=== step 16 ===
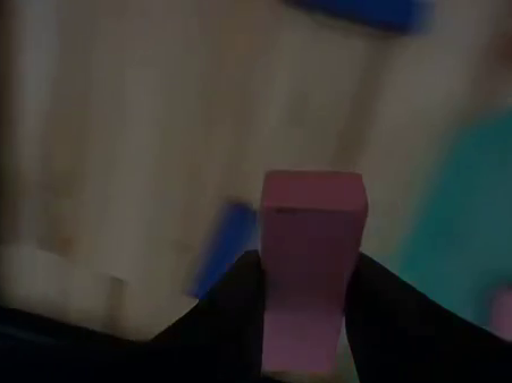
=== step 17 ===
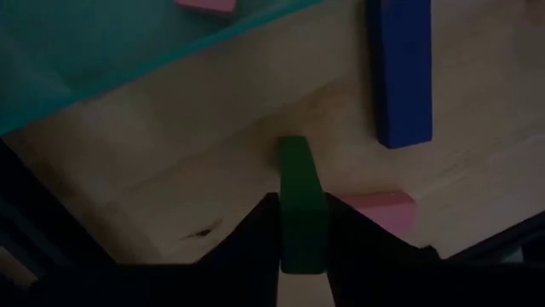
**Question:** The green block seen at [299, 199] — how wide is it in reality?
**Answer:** 15 mm

